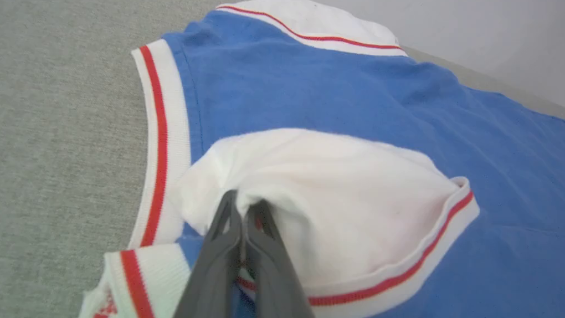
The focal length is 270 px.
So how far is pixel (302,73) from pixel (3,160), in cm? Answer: From pixel (302,73) to pixel (3,160) it is 17.0 cm.
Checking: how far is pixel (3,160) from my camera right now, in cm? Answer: The depth of pixel (3,160) is 9.9 cm.
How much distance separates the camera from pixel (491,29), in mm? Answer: The camera sees pixel (491,29) at a depth of 464 mm.
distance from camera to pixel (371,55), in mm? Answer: Pixel (371,55) sits 228 mm from the camera.
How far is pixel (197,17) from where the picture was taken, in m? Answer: The distance from the camera to pixel (197,17) is 0.212 m.
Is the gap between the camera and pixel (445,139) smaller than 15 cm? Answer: no
